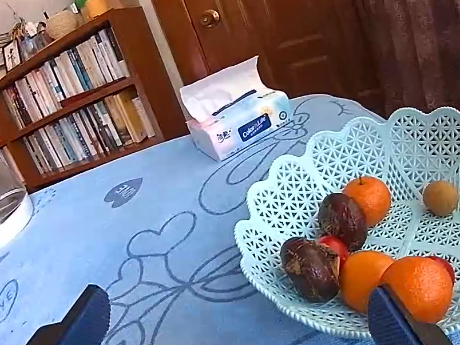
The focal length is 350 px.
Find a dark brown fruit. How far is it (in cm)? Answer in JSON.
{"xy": [310, 264], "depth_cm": 18.3}
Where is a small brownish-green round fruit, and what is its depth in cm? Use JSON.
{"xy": [440, 197], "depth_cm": 22.4}
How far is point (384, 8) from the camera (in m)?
0.813
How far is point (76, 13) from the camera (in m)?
1.169
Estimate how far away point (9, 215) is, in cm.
48.9
